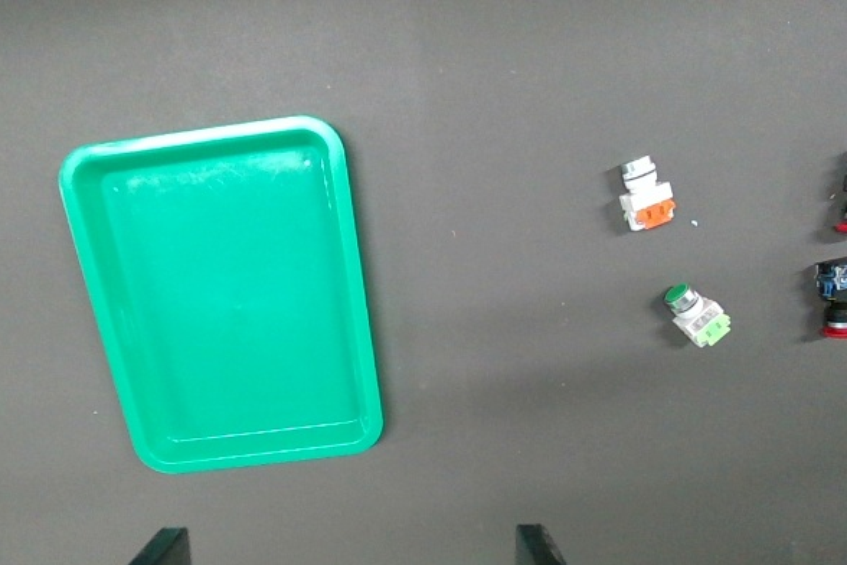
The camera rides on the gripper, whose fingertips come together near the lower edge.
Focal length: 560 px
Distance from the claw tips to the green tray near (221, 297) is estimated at eighteen inches.
